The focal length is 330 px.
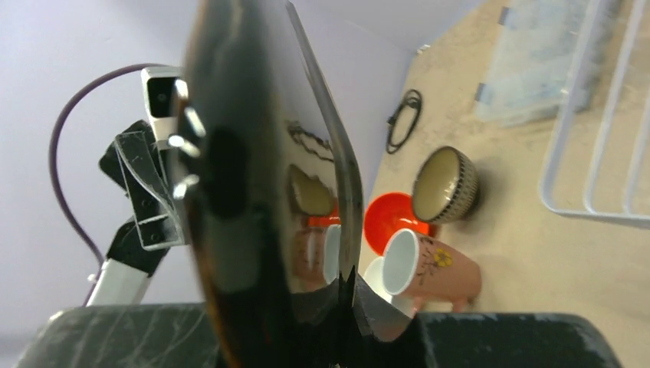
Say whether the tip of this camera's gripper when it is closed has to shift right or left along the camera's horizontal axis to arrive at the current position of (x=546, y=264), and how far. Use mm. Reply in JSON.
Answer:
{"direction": "right", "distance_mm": 219}

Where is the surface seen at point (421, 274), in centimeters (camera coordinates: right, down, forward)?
(10.0, 9.4, 36.5)

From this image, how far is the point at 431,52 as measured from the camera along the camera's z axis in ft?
2.569

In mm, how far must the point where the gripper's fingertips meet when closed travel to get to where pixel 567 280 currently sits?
277

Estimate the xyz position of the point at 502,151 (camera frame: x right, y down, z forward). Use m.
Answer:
(0.231, -0.050, 0.445)

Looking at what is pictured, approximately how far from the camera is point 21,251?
689 millimetres

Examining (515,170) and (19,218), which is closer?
(515,170)

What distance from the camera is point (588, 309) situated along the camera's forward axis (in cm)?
28.0

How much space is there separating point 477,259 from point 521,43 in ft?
0.930

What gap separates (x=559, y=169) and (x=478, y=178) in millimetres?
127

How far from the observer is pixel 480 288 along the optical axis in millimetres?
401

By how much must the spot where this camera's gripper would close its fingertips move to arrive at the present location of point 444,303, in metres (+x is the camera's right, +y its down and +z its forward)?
(0.144, 0.109, 0.268)

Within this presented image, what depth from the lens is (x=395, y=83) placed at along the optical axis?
2.953 feet

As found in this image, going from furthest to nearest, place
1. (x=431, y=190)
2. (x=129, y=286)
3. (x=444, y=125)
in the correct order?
(x=444, y=125)
(x=431, y=190)
(x=129, y=286)

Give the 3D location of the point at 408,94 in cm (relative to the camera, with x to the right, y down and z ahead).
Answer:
(19.4, -23.3, 82.5)

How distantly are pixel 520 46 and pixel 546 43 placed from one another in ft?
0.124

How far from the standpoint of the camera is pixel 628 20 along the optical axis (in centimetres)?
33.2

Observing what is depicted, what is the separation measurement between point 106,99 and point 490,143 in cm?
78.2

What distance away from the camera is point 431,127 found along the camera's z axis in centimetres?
66.1

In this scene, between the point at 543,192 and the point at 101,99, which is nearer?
the point at 543,192

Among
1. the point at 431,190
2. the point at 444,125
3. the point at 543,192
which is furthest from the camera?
the point at 444,125

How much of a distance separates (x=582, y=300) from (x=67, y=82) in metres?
0.958

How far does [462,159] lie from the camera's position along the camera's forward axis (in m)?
0.430

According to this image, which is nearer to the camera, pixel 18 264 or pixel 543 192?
pixel 543 192

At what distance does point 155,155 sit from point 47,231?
2.051ft

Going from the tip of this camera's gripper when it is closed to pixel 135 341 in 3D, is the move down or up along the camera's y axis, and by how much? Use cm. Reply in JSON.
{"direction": "up", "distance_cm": 2.2}

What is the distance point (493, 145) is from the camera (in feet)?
1.533
